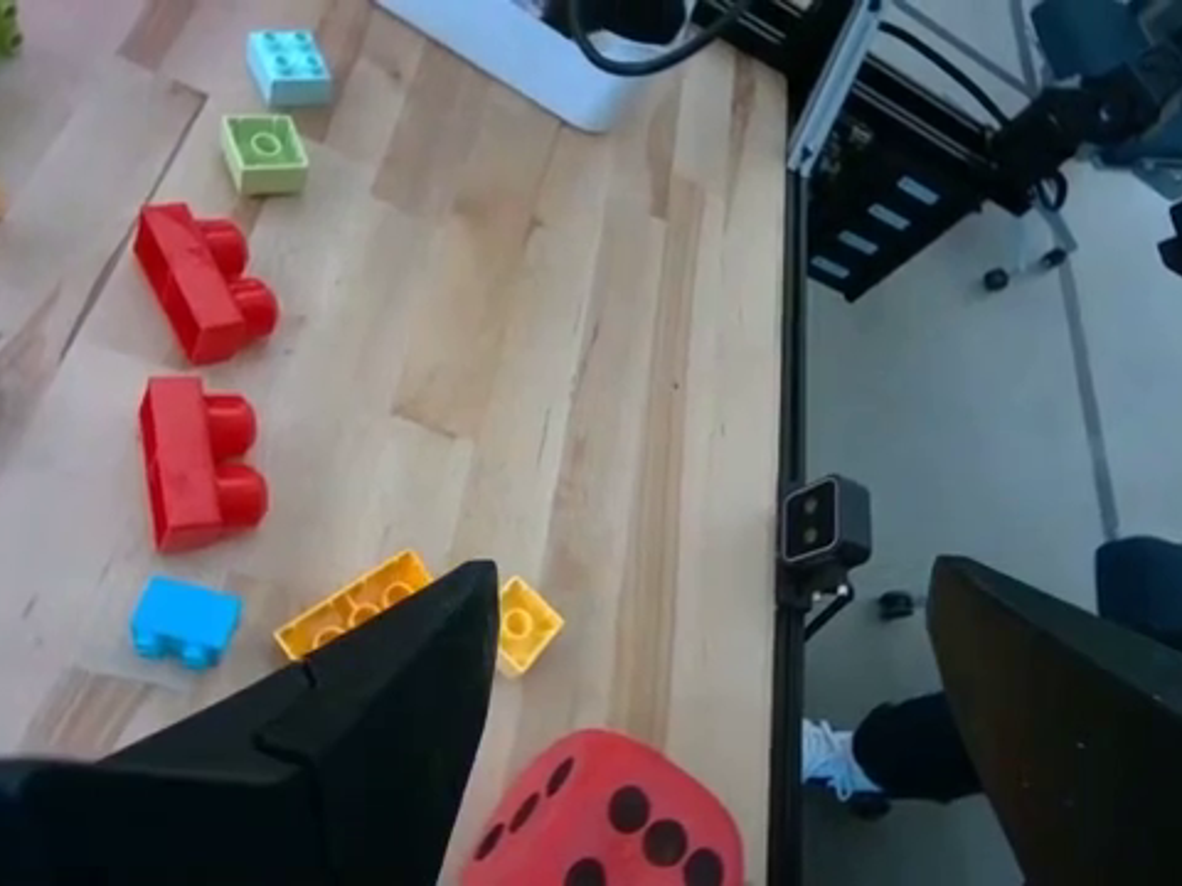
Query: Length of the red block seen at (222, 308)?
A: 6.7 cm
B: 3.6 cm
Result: A
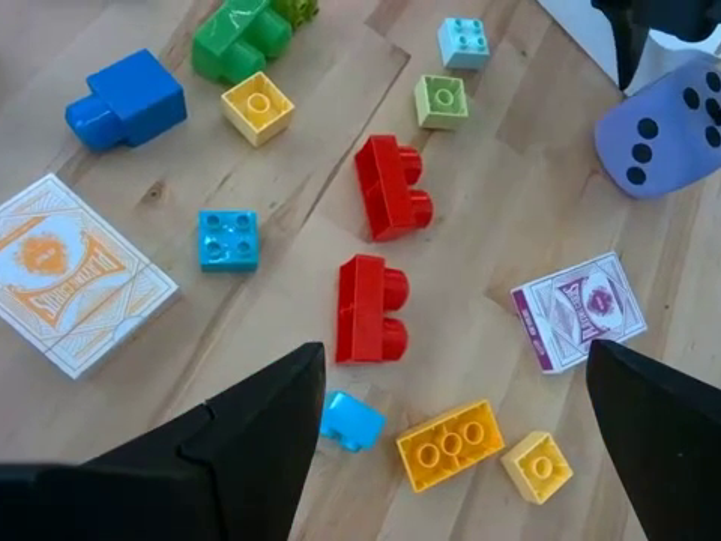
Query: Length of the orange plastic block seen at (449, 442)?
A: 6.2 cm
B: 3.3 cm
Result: A
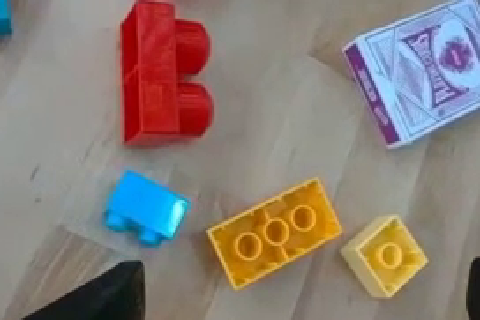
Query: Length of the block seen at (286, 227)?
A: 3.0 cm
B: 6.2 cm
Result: B
